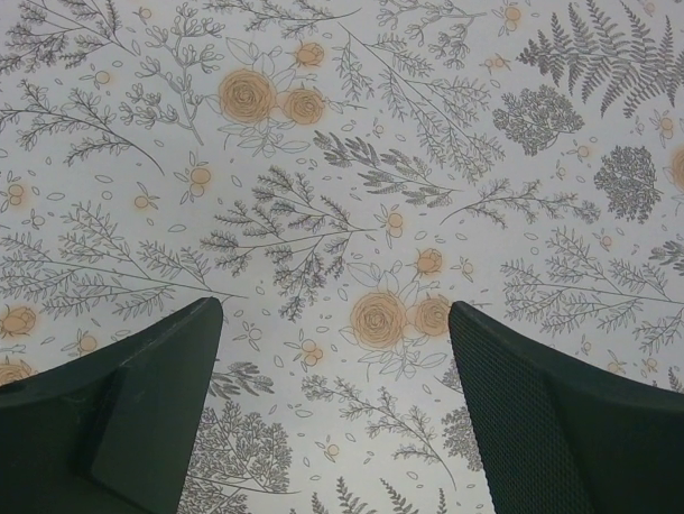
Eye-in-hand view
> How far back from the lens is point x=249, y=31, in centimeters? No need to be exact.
~31 cm
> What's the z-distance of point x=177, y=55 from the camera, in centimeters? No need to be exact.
~30 cm
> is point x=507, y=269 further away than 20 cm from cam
yes
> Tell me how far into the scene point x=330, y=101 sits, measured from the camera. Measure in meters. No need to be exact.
~0.32 m
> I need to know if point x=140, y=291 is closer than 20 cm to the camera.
no
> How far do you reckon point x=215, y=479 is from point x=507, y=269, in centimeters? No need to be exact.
~25 cm
